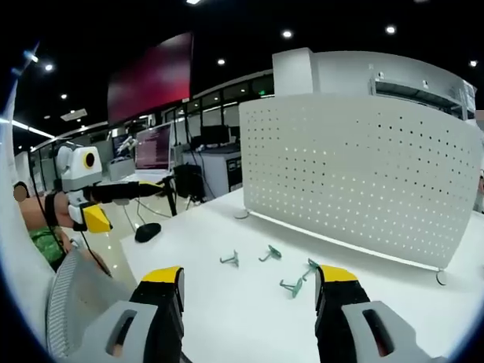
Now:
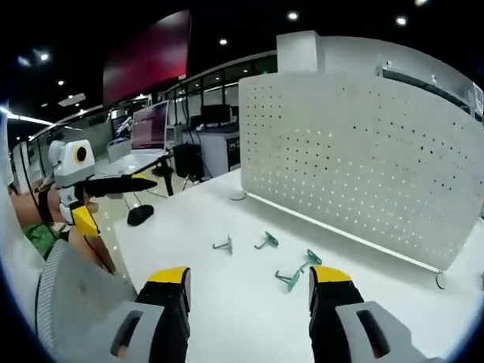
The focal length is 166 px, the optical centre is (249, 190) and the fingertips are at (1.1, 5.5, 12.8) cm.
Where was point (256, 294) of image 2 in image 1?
[262, 302]
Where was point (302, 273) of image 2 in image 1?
[304, 281]
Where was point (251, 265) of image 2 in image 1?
[256, 276]
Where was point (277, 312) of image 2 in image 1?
[283, 317]
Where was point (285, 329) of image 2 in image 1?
[289, 335]
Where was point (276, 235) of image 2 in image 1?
[279, 248]
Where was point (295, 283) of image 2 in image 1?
[298, 291]
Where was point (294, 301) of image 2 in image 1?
[298, 307]
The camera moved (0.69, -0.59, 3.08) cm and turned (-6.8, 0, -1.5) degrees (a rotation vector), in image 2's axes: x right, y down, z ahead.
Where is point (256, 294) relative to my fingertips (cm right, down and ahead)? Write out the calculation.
Same point in image 1: (262, 302)
Lens distortion: too large to triangulate
Estimated depth ≈ 24.3 cm
Right of the camera ≈ 1.3 cm
Down from the camera ≈ 17.5 cm
From the fingertips = (right, down, depth) - fingertips = (1.3, 17.5, 24.3) - (1.1, 5.5, 12.8) = (0.2, 12.0, 11.5) cm
Between the fingers? no
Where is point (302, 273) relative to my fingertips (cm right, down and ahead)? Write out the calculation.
Same point in image 1: (304, 281)
Lens distortion: too large to triangulate
Estimated depth ≈ 27.6 cm
Right of the camera ≈ 10.0 cm
Down from the camera ≈ 15.7 cm
From the fingertips = (right, down, depth) - fingertips = (10.0, 15.7, 27.6) - (1.1, 5.5, 12.8) = (8.9, 10.2, 14.8) cm
Between the fingers? no
